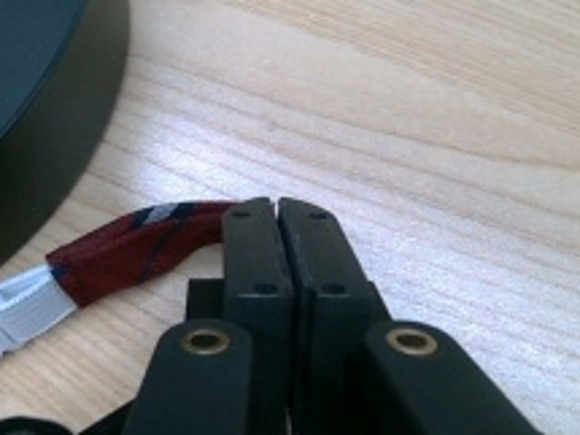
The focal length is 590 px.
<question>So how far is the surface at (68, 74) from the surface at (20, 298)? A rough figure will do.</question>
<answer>0.04 m</answer>
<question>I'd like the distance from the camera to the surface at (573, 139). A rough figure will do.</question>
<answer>0.13 m</answer>
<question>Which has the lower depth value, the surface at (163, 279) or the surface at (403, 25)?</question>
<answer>The surface at (163, 279)</answer>
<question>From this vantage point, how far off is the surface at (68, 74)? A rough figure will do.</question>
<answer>0.10 m</answer>
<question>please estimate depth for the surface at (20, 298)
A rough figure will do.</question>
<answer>0.10 m</answer>
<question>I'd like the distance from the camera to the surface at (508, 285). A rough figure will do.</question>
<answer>0.12 m</answer>
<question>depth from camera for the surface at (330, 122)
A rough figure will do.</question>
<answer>0.13 m</answer>
